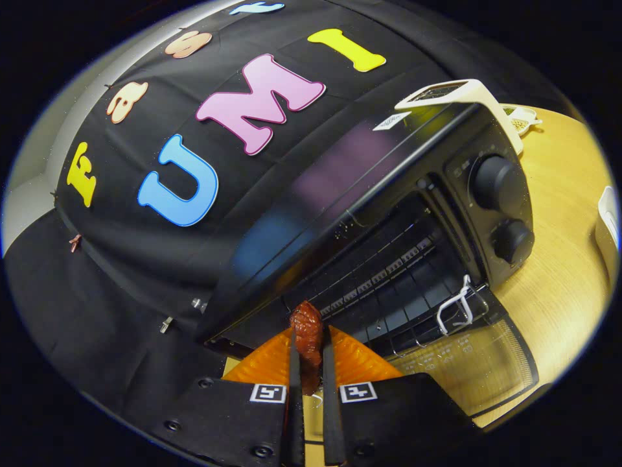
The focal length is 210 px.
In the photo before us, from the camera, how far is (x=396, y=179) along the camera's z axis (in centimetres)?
9.6

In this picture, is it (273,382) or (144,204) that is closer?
(273,382)

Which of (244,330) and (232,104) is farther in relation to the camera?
(232,104)

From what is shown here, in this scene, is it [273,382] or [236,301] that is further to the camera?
[236,301]

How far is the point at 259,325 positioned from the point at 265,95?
2.336 feet

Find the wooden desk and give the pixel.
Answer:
[561, 272]

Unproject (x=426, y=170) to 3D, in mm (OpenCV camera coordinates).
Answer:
(60, -38, 94)

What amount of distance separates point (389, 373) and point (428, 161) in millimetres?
119

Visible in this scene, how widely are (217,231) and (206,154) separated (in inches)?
12.43

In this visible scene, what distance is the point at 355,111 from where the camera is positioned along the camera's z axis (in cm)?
56.5

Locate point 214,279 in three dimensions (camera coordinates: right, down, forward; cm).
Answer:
(-39.8, 21.3, 79.6)

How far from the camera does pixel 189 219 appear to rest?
27.25 inches

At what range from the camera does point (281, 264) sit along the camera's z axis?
12.1 cm

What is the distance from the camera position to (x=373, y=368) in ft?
0.249

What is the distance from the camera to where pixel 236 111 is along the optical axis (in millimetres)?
550

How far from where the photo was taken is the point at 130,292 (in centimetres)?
70.6

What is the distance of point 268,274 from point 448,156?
0.132 m

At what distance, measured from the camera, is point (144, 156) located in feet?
1.871
